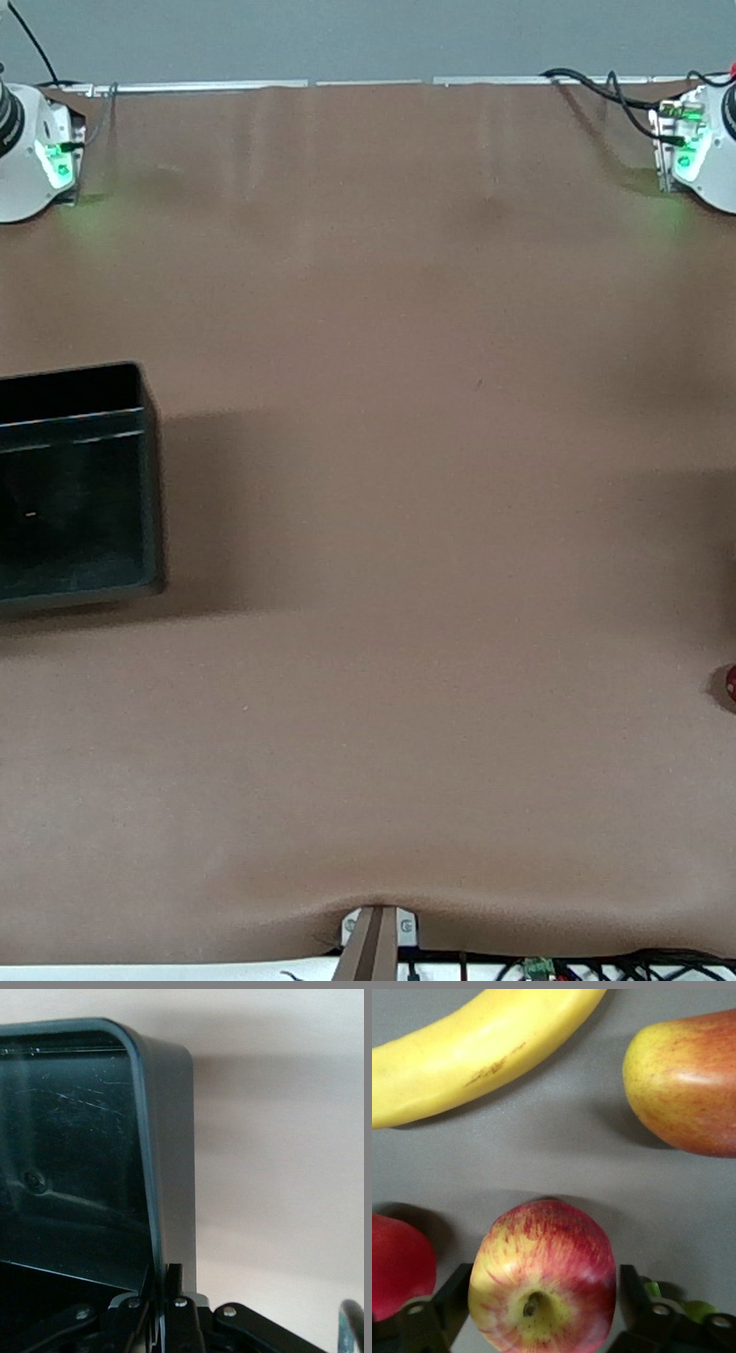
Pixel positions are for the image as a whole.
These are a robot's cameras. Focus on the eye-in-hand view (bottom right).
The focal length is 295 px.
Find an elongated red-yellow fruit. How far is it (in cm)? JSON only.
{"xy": [723, 1081], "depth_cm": 10.7}
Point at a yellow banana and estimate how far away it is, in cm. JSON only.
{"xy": [464, 1053], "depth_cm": 12.7}
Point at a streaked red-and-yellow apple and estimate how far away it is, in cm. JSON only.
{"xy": [542, 1276], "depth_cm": 11.8}
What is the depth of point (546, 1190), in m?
0.176
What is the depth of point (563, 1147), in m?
0.170
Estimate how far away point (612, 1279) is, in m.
0.127
